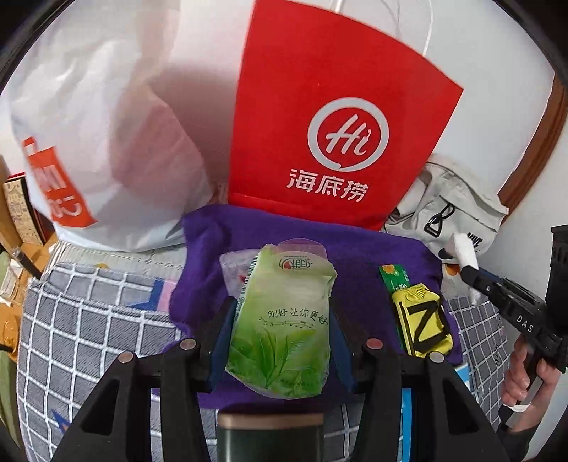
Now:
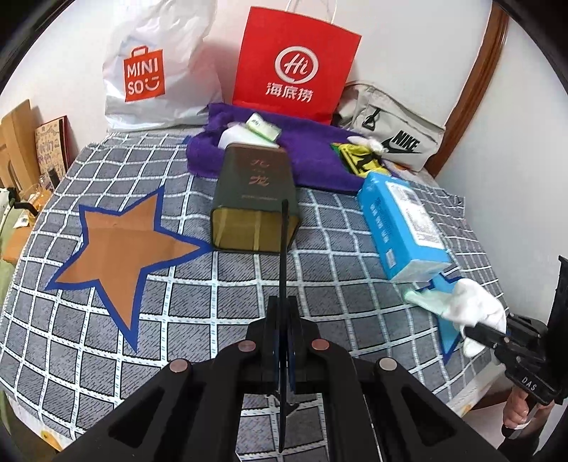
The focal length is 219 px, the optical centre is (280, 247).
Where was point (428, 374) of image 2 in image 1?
out of view
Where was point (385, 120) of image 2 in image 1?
[455, 220]
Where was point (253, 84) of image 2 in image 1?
[264, 170]
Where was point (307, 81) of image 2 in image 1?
[364, 168]
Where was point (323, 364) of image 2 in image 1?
on the gripper
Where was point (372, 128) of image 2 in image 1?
[436, 233]
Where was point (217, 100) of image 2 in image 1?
[200, 198]
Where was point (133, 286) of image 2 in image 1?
out of view
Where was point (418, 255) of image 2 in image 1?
out of view
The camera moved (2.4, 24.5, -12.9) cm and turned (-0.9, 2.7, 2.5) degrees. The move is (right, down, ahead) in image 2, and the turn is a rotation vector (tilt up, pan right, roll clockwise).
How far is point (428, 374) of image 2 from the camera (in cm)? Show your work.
Same point in image 1: out of view, so can't triangulate
Depth by eye ~ 18.0 cm
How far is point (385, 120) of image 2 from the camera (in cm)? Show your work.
Same point in image 1: (455, 220)
Lens distortion: too large to triangulate
Depth by eye ~ 42.0 cm
